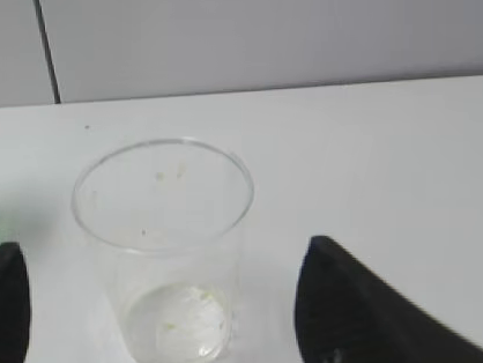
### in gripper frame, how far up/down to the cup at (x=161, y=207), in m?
down 0.053

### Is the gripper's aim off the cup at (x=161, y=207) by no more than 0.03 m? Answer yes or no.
No

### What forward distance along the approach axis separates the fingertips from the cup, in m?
0.136

